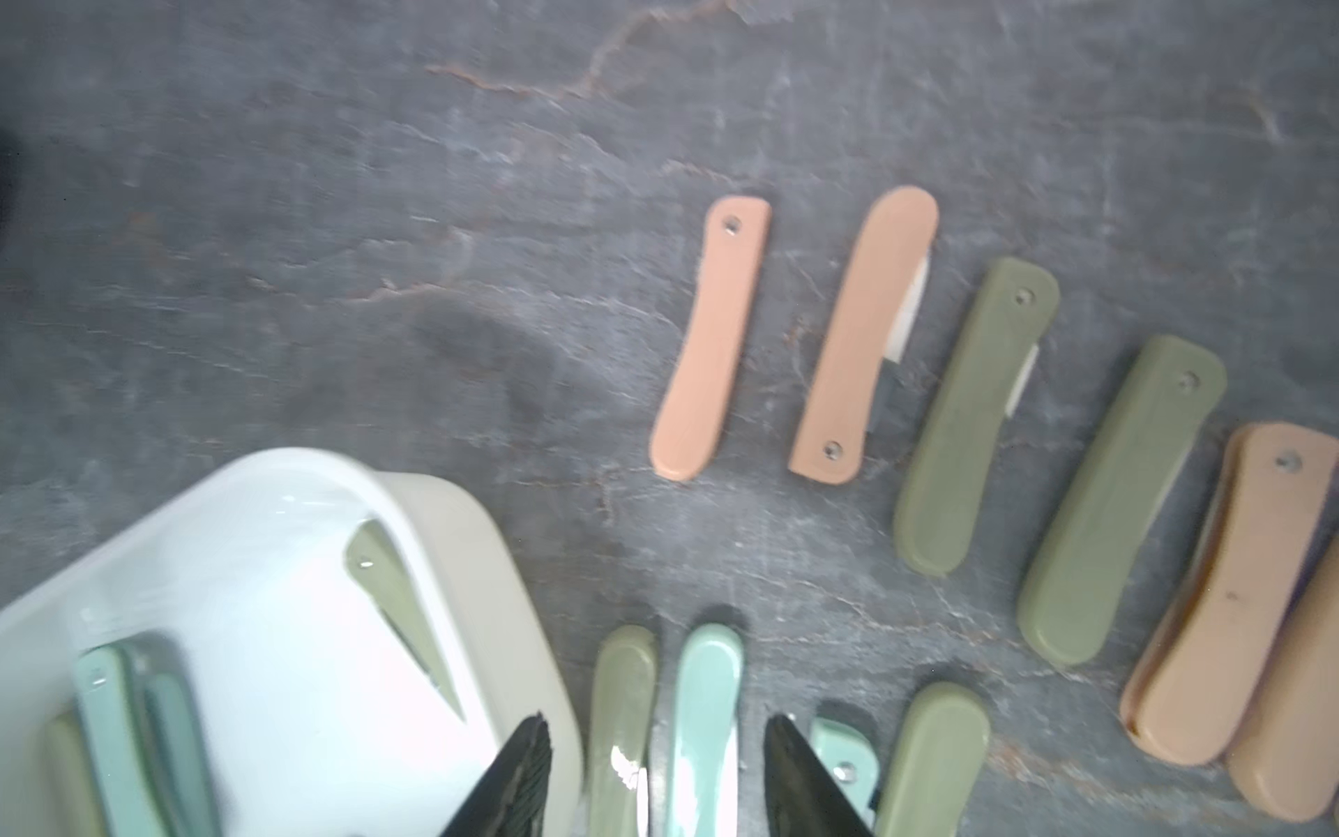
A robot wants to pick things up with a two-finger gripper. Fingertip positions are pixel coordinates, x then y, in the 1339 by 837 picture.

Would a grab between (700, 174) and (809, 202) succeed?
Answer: No

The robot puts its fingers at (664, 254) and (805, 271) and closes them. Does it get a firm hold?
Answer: Yes

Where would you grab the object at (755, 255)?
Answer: [[660, 330], [771, 357]]

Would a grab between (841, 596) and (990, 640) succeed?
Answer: No

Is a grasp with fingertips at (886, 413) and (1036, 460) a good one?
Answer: Yes

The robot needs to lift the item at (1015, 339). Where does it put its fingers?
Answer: [[895, 393], [1038, 448]]

